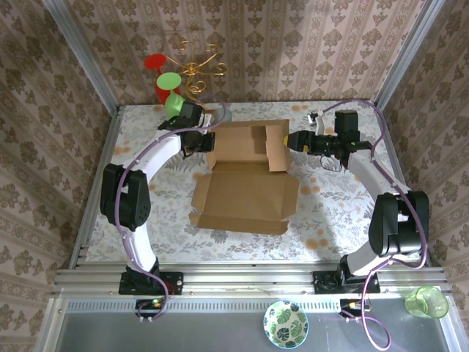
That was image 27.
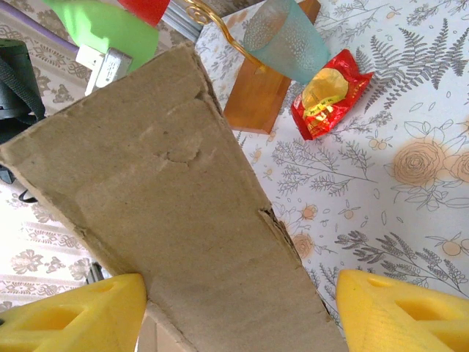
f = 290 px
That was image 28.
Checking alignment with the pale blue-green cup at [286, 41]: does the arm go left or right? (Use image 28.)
right
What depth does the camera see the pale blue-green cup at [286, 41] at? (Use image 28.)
about 12.6 inches
